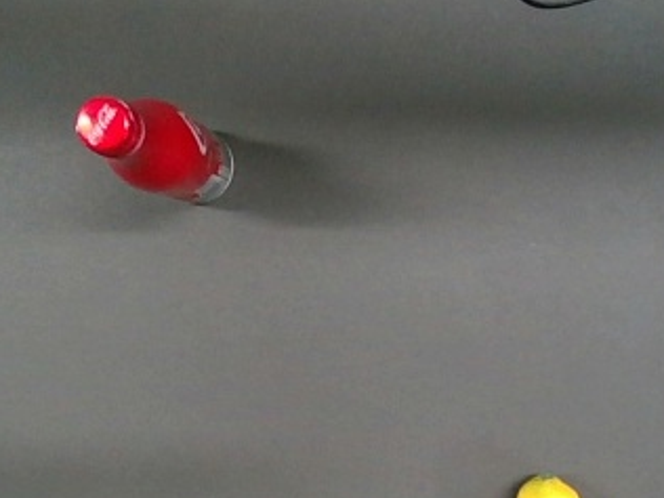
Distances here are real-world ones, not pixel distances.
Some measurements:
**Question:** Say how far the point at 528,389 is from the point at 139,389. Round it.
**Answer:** 29 cm

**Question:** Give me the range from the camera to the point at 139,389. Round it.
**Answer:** 61 cm

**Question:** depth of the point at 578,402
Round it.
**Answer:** 60 cm

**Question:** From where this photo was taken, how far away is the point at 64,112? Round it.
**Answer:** 61 cm

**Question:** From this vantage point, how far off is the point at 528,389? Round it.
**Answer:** 60 cm

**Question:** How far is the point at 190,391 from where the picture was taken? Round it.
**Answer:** 61 cm

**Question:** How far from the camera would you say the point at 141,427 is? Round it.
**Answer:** 61 cm

